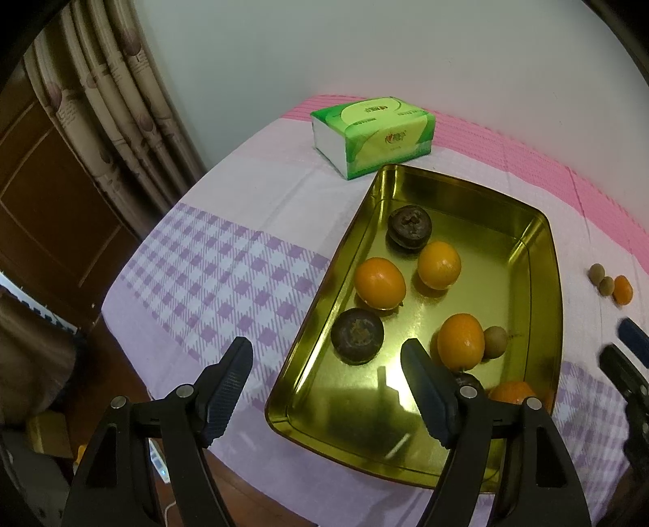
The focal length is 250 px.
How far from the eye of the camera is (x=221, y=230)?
27.0 centimetres

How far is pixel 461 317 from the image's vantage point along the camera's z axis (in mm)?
155

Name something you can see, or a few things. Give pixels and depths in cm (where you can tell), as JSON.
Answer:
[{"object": "gold metal tray", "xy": [544, 283]}, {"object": "green tissue pack", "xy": [373, 134], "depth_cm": 24.3}, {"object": "small brown fruit", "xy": [495, 341], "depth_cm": 15.0}]

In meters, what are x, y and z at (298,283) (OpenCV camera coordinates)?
(-0.023, 0.007, 0.219)

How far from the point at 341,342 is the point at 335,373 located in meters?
0.029

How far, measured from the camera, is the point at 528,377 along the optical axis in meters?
0.139

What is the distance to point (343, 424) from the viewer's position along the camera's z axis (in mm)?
156

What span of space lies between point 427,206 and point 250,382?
0.782ft

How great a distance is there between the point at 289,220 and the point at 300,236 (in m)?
0.027

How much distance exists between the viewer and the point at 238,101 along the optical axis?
58.5cm

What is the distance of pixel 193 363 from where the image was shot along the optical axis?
7.60 inches

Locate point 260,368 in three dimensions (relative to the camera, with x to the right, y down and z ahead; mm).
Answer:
(-51, 74, 185)

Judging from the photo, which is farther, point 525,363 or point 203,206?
point 203,206

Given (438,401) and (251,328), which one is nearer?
(438,401)

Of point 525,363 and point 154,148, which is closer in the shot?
point 525,363

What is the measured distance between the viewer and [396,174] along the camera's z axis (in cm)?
22.5

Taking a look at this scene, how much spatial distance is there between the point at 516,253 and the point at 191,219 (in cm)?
39.0

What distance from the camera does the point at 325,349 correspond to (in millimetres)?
186
